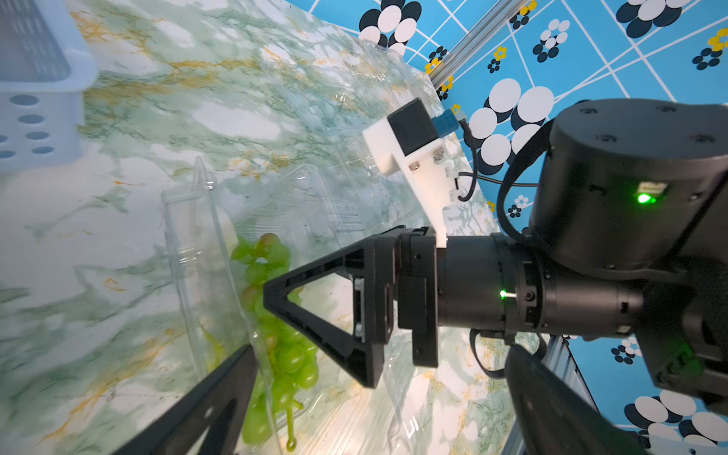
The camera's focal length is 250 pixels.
In the actual world, the spot at (658, 381) is how far from the spot at (677, 198)?
Answer: 98 millimetres
please estimate depth for the spot at (658, 381)
Answer: 127 millimetres
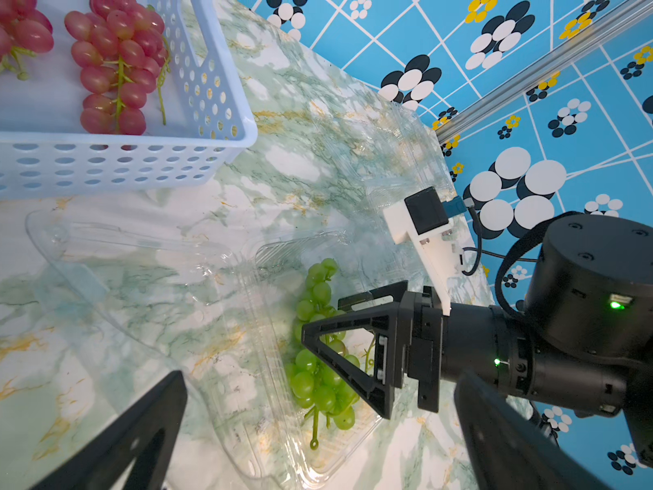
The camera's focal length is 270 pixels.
In the actual world, the spot at (107, 388) is how far from the spot at (642, 468)?
Answer: 901 millimetres
please estimate depth for the spot at (642, 468)
Answer: 572 millimetres
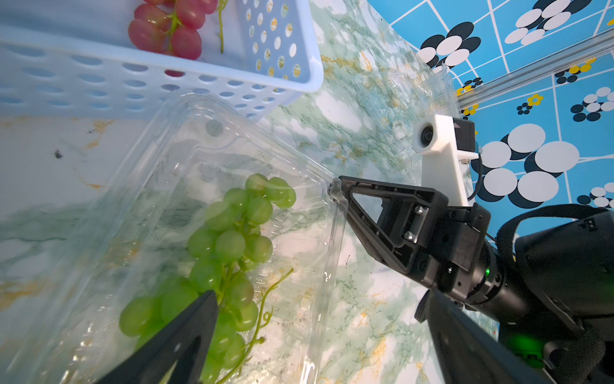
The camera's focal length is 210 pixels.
In the actual world, the spot at (447, 164) is how far from the spot at (163, 247)?
Answer: 232 millimetres
please estimate depth for the spot at (477, 233)
Answer: 146 millimetres
